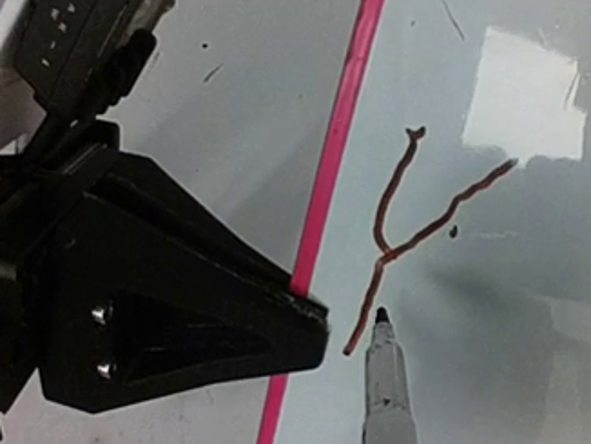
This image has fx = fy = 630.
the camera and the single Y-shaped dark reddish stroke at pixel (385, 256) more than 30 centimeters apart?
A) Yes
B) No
B
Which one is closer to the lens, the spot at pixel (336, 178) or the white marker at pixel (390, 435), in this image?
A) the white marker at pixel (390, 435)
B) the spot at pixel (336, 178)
A
